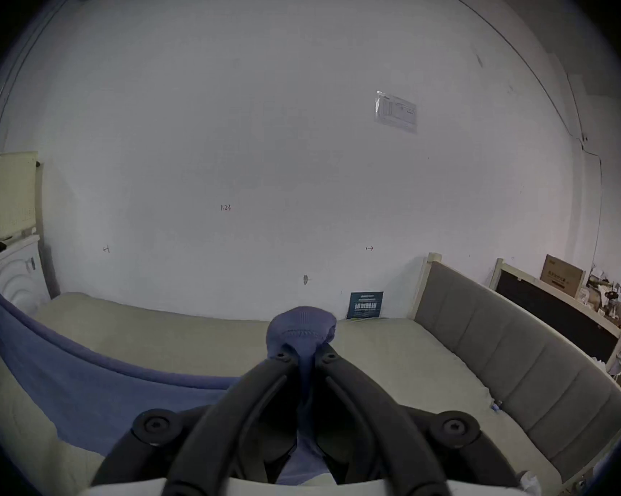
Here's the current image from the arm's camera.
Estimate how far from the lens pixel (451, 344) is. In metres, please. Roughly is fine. 0.64 m
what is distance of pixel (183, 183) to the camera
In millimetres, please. 676 mm
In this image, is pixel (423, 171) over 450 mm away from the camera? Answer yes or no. yes
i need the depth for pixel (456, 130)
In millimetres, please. 807 mm
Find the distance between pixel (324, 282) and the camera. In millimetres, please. 892 mm
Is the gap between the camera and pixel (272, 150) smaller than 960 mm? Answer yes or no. yes
